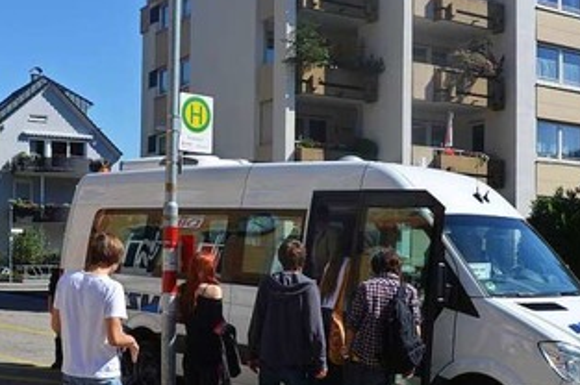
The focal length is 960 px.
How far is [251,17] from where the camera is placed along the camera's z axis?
1254 inches

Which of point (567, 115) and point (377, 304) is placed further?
point (567, 115)

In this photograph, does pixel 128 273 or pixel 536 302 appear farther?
pixel 128 273

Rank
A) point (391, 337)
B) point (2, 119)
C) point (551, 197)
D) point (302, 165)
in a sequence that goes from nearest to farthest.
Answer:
point (391, 337) < point (302, 165) < point (551, 197) < point (2, 119)

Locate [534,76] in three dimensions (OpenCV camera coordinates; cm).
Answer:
(844, -398, 3313)

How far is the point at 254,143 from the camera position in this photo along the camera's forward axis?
31.4m

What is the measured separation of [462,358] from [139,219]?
4.44m

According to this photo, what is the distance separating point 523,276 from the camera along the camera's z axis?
302 inches

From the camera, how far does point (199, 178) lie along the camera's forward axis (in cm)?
986

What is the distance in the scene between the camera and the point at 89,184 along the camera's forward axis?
1120cm

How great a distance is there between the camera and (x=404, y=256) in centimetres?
777

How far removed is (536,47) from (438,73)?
424cm

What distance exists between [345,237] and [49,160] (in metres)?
52.8

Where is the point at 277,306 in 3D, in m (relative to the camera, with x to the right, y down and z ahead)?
(-0.09, 0.79, 6.60)

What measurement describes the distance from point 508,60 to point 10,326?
19.7 meters

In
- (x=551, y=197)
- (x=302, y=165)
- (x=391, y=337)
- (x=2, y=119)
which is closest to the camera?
(x=391, y=337)

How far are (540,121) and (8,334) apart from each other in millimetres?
21157

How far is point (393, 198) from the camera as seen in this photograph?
793 centimetres

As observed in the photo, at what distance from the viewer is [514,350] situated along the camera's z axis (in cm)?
688

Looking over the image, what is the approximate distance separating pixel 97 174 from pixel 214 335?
5.00 m

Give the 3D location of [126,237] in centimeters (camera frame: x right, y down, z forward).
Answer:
(-177, 50, 1043)

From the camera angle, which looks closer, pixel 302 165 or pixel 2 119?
pixel 302 165

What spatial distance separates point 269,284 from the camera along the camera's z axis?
6680mm
